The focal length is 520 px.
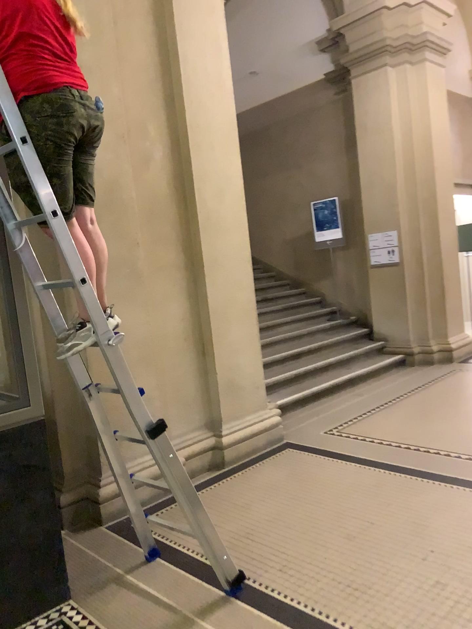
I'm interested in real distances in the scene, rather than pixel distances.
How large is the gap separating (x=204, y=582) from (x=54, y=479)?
0.90m

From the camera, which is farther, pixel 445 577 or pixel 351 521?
pixel 351 521

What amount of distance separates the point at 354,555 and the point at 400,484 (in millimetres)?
907

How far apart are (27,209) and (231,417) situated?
2.66m

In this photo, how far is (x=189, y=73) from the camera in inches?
161

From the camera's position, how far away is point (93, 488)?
3529 mm

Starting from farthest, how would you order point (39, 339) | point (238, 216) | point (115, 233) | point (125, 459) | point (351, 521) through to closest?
point (238, 216) → point (115, 233) → point (125, 459) → point (351, 521) → point (39, 339)

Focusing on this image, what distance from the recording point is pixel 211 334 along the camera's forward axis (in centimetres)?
421

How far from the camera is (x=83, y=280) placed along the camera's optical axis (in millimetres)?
2150

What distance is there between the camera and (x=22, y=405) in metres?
2.53

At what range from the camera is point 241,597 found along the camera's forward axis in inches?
97.2

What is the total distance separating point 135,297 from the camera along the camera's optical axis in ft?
12.1

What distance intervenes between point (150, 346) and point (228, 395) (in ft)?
2.91

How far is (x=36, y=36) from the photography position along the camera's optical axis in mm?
1927

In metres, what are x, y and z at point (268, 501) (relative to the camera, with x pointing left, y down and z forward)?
(-0.20, 1.24, 3.42)

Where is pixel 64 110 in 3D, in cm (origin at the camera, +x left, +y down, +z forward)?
(65, -76, 196)

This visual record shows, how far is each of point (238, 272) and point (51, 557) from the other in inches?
100

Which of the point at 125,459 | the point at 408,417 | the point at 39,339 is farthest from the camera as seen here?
the point at 408,417

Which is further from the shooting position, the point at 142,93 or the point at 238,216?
the point at 238,216

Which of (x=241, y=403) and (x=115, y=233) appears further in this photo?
(x=241, y=403)

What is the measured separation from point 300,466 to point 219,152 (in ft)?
8.31

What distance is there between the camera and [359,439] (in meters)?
4.35

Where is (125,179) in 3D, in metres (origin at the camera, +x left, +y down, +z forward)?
(0.80, -0.95, 3.73)
